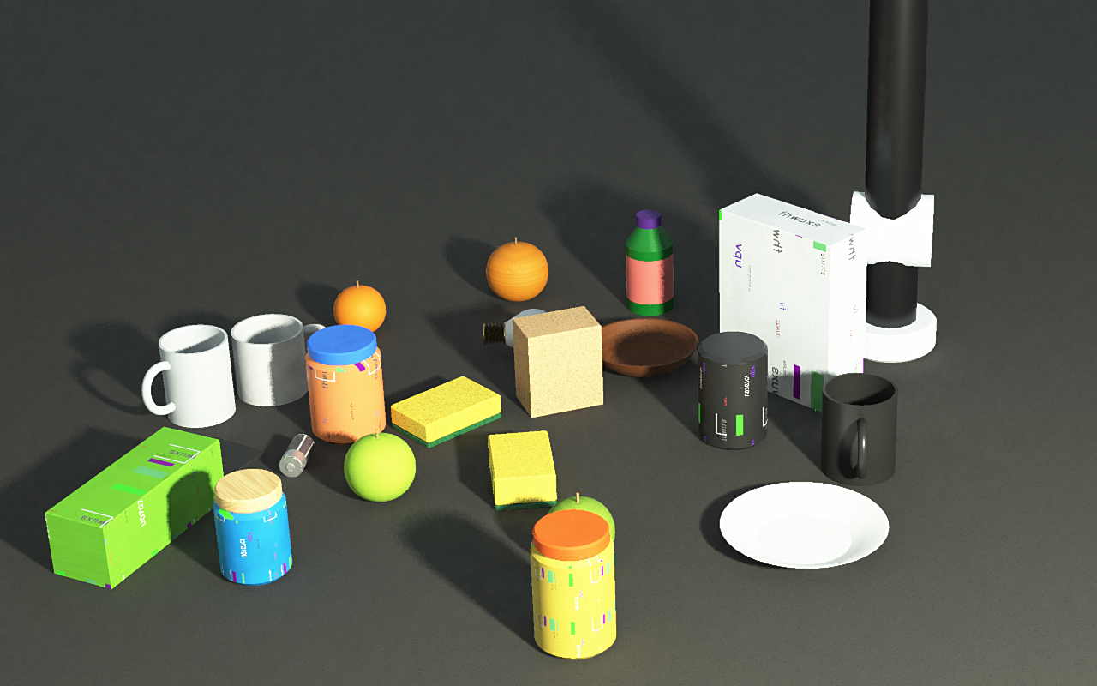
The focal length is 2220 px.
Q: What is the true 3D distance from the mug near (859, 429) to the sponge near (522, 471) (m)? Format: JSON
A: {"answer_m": 0.35}
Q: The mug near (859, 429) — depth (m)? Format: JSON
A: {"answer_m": 2.26}
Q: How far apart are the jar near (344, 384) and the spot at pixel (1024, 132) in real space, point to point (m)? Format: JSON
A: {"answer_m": 1.26}
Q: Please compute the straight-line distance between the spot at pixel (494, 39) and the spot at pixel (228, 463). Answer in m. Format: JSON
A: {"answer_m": 1.45}
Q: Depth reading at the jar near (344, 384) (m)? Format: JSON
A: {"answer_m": 2.39}
